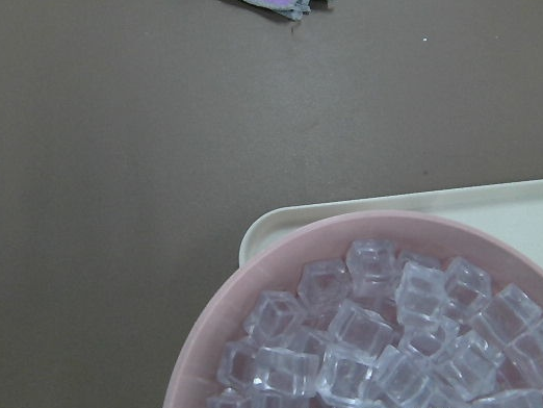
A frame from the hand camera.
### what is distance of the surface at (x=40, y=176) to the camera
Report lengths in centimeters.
33.9

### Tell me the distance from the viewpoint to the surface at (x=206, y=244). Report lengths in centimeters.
32.3

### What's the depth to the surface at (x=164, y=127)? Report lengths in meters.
0.356

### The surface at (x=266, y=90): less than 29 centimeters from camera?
No.

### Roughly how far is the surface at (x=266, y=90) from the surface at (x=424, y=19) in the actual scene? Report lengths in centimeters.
15.1

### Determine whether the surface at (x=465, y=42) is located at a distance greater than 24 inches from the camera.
No.

